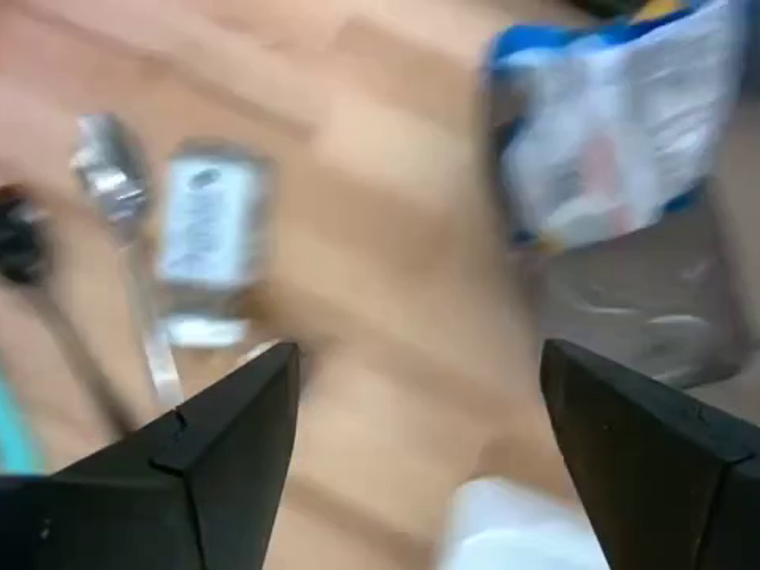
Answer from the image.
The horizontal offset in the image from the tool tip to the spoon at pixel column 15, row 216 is 9.4 in to the left.
